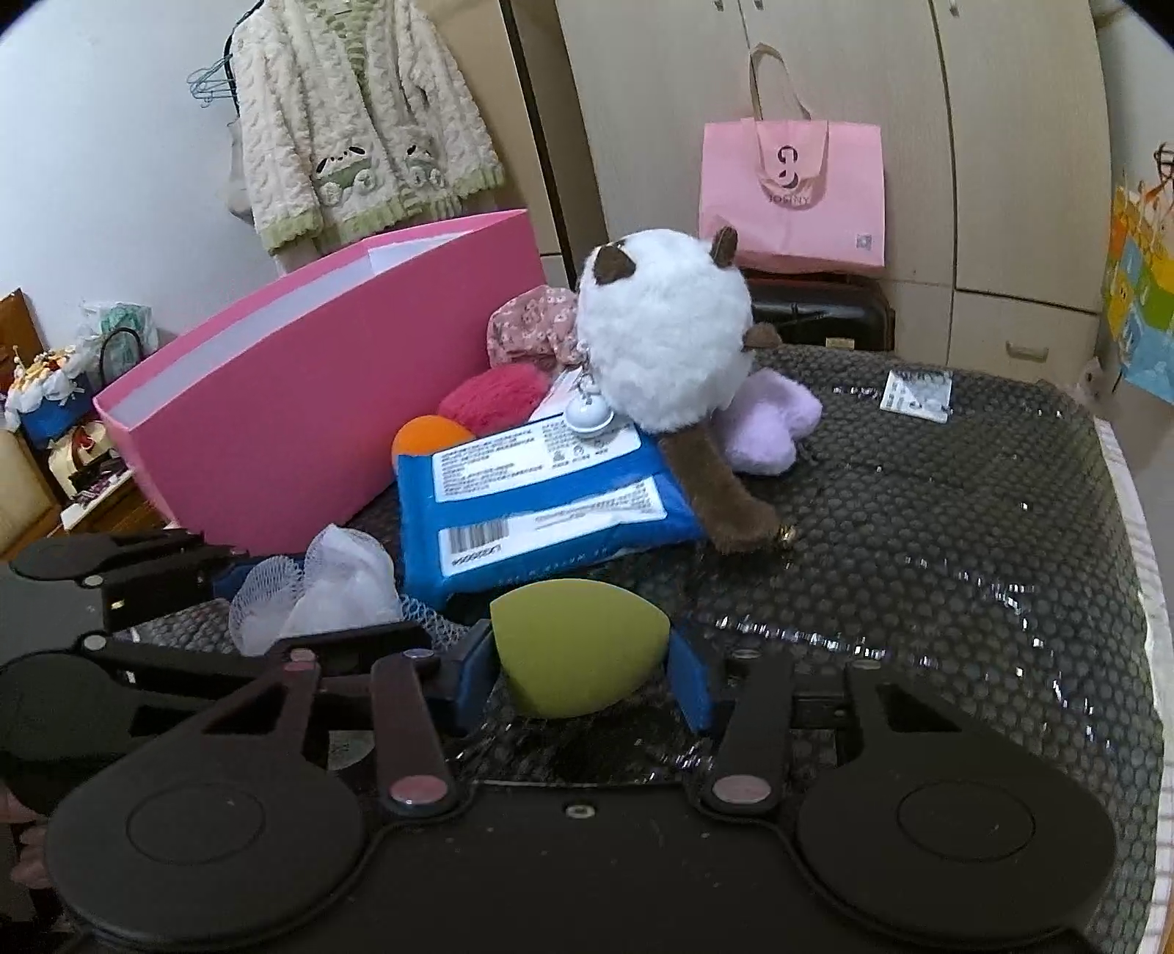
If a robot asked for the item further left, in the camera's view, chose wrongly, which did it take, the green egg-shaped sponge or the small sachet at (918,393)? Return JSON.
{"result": "the small sachet"}
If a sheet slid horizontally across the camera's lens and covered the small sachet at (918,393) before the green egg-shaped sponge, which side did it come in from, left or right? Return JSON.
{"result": "right"}
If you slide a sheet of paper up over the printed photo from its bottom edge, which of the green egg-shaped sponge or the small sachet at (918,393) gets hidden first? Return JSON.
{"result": "the green egg-shaped sponge"}
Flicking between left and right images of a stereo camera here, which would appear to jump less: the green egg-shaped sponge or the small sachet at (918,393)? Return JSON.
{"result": "the small sachet"}
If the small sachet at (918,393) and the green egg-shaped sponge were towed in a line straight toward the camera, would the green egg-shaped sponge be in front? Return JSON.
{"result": "yes"}
